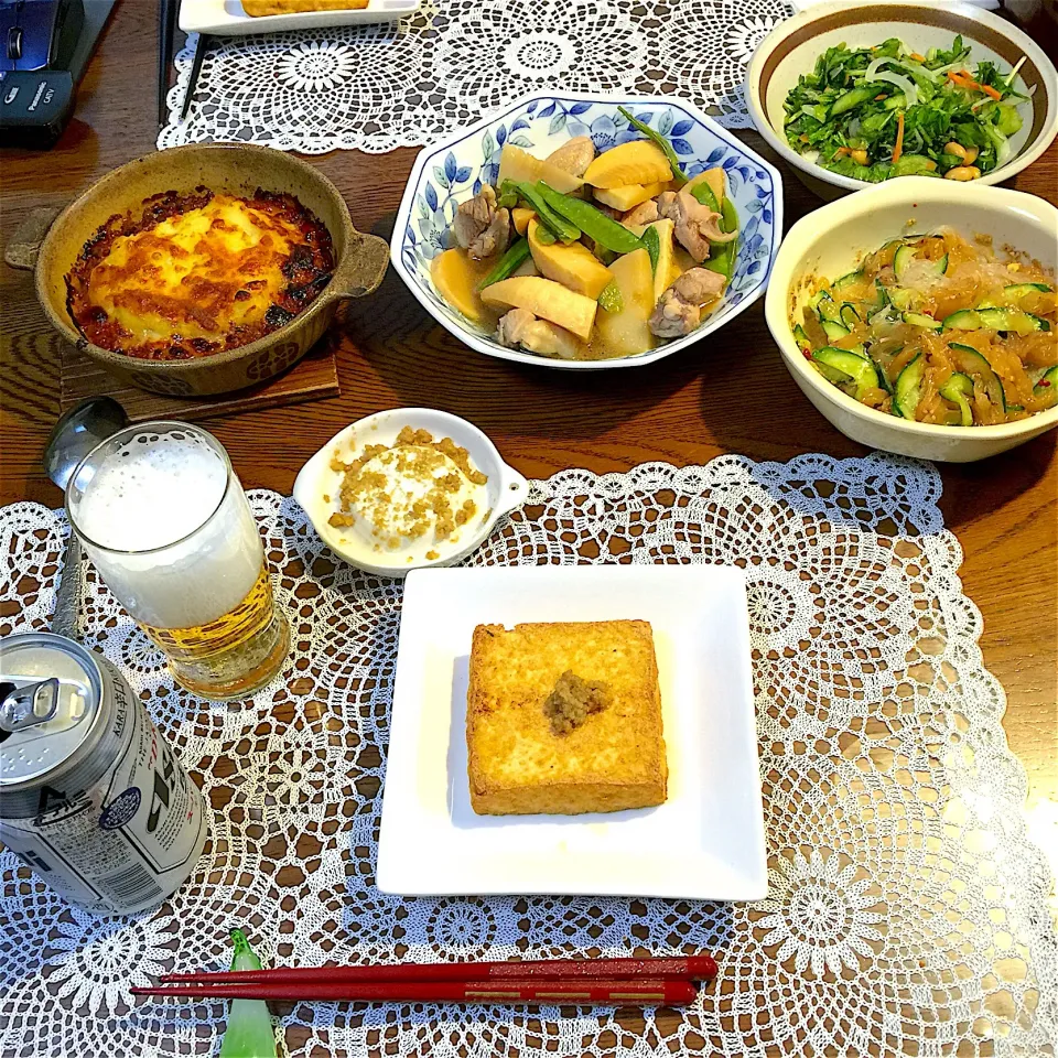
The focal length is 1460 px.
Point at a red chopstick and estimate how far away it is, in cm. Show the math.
Position in the image: (445, 990)
Edge pixels: (132, 990), (697, 990)
Size in the image = 697 - 132 = 565 px
Real size ≈ 22.7 cm
Distance = focal length · real size / size in the image = 1460 · 22.7 / 565 = 58.7 cm
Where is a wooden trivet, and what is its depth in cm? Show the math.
Position in the image: (160, 406)
Edge pixels: (61, 392), (336, 384)
Size in the image = √((336 - 61)² + (392 - 384)²) = 275 px
Real size ≈ 14.5 cm
Distance = focal length · real size / size in the image = 1460 · 14.5 / 275 = 77.0 cm
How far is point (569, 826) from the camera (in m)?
0.612
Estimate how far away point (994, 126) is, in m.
0.812
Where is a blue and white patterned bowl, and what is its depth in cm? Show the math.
Position in the image: (608, 130)
Edge pixels: (400, 206), (780, 190)
Size in the image = √((780 - 400)² + (206 - 190)²) = 380 px
Real size ≈ 20.6 cm
Distance = focal length · real size / size in the image = 1460 · 20.6 / 380 = 79.1 cm
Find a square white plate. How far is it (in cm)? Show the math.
Position in the image: (580, 843)
Edge pixels: (391, 754), (755, 731)
Size in the image = √((755 - 391)² + (754 - 731)²) = 365 px
Real size ≈ 15.6 cm
Distance = focal length · real size / size in the image = 1460 · 15.6 / 365 = 62.4 cm
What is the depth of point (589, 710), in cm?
61.5
